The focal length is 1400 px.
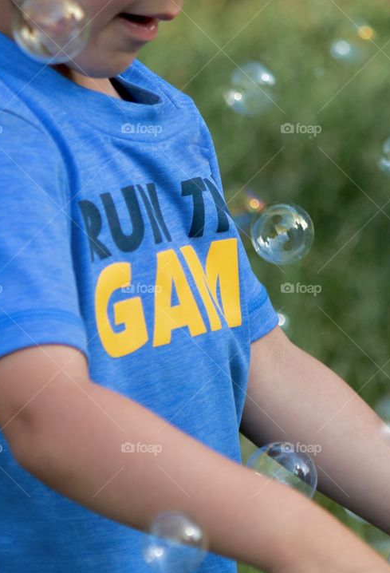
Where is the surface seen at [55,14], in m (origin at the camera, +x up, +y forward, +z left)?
(0.22, 1.13, 0.11)

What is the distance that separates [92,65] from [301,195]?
1.95 meters

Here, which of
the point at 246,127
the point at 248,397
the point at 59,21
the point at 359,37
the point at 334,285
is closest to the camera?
the point at 59,21

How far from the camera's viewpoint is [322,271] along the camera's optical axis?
2875 mm

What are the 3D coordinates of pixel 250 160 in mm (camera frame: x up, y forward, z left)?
(295, 3275, -131)

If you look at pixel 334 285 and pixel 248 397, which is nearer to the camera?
pixel 248 397

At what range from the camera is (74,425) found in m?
0.98

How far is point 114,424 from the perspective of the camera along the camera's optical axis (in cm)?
98

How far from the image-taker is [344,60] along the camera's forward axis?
12.2ft

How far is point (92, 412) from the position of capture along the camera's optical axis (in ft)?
3.22

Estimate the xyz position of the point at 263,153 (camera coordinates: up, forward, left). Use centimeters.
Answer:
(32, 332, -16)

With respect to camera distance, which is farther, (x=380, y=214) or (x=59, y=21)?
(x=380, y=214)

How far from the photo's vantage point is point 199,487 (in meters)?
0.97

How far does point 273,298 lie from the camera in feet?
9.00

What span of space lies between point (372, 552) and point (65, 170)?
40 cm

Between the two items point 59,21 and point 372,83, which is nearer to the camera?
point 59,21

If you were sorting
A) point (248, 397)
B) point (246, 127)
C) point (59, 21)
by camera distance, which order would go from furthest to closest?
point (246, 127) → point (248, 397) → point (59, 21)

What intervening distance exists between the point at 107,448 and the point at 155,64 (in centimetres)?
283

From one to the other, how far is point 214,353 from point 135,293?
0.13m

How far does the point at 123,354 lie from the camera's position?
46.4 inches

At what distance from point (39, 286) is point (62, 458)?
4.8 inches

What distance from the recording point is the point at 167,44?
3.94 meters

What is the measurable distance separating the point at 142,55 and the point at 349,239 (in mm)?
1041
